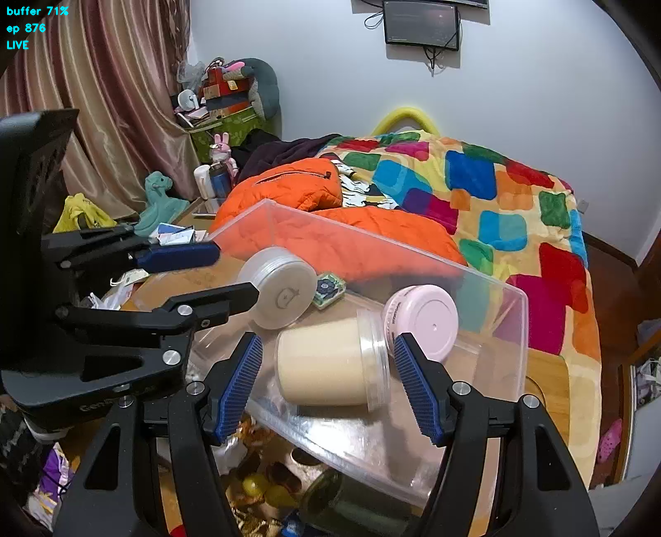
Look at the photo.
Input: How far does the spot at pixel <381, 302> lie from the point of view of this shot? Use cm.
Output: about 24.0 centimetres
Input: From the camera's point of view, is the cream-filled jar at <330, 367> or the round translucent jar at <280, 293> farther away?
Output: the round translucent jar
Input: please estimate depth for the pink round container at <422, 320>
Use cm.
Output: about 16.8 centimetres
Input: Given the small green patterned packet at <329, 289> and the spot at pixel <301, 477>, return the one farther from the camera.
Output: the small green patterned packet at <329, 289>
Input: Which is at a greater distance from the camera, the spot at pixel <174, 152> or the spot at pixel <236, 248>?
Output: the spot at pixel <174, 152>
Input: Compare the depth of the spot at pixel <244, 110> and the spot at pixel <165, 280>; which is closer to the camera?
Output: the spot at pixel <165, 280>
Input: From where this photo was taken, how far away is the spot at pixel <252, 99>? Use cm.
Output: about 137.3 centimetres
